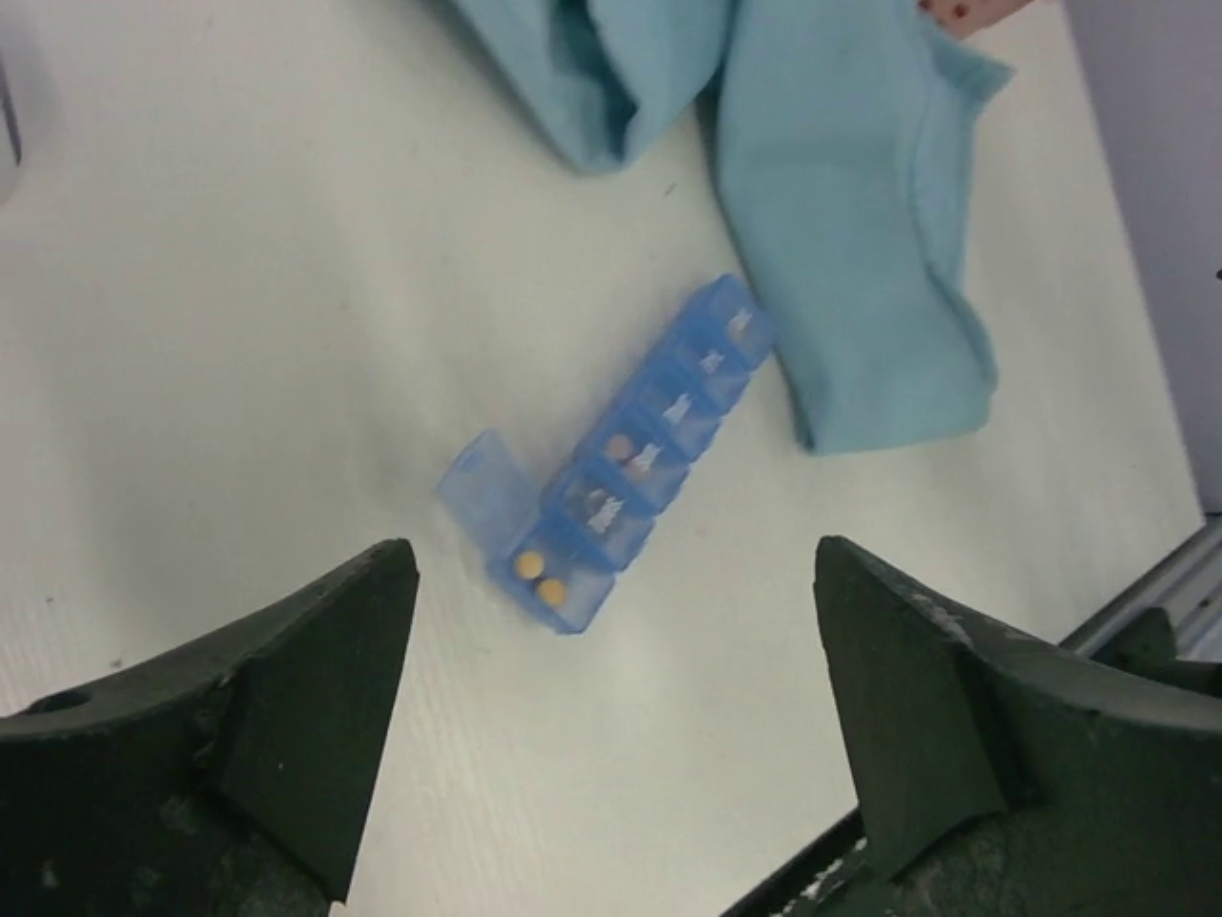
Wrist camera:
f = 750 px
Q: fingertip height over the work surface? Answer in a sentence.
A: The tips are 12.5 cm up.
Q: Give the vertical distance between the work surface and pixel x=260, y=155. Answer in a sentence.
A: Its height is 0.0 cm.
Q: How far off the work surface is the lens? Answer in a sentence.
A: It's 25.2 cm up.
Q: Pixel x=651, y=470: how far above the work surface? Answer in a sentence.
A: Its height is 2.1 cm.
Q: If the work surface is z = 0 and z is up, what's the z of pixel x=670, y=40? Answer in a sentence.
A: It's 2.8 cm up.
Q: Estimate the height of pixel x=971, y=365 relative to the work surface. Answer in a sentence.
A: It's 4.3 cm up.
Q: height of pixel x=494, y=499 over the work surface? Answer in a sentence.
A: It's 2.8 cm up.
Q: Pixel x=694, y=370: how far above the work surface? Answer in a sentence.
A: Its height is 2.2 cm.
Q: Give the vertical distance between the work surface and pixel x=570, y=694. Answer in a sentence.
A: Its height is 0.0 cm.
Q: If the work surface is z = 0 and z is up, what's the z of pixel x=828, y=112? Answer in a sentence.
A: It's 4.7 cm up.
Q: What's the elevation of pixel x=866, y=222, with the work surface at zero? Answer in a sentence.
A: Its height is 3.5 cm.
